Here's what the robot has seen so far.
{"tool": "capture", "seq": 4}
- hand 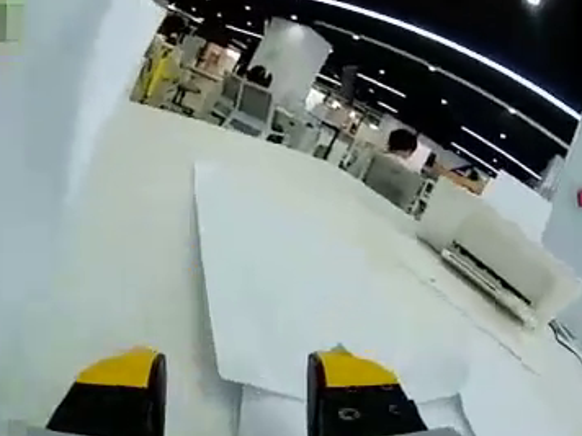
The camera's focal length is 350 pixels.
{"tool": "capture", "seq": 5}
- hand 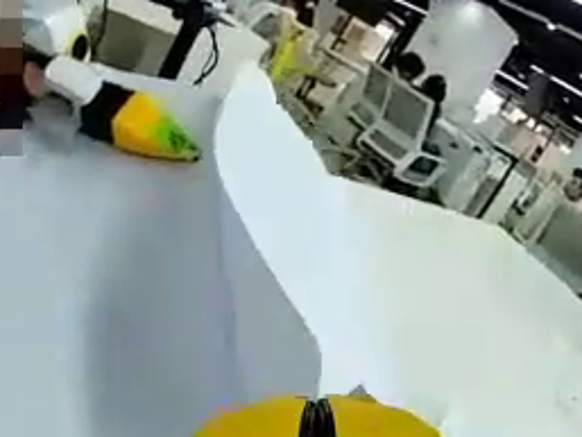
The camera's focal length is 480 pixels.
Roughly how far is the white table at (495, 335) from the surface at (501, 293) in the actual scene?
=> 0.180 metres
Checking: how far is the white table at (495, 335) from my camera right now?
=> 0.525 metres
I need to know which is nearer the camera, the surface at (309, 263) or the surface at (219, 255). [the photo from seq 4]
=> The surface at (219, 255)
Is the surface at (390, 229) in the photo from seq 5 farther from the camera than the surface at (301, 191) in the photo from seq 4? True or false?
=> True
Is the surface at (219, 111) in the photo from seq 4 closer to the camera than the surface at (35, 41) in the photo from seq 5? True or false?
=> False
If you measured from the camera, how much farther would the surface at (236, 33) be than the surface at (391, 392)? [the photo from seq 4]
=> 4.803 metres
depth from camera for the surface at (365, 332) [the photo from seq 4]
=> 0.233 metres
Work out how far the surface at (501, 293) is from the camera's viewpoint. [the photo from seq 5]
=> 0.683 metres
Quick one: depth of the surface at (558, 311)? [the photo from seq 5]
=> 0.771 metres
